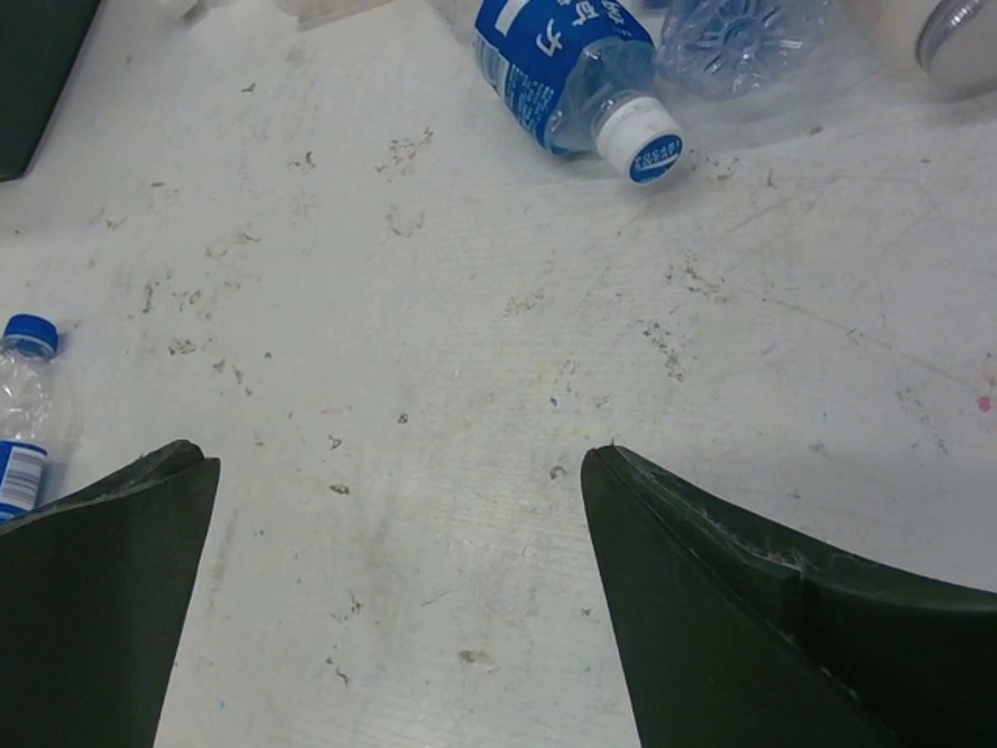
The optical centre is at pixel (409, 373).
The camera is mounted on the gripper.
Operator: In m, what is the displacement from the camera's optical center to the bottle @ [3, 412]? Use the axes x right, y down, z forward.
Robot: (-0.239, 0.023, 0.396)
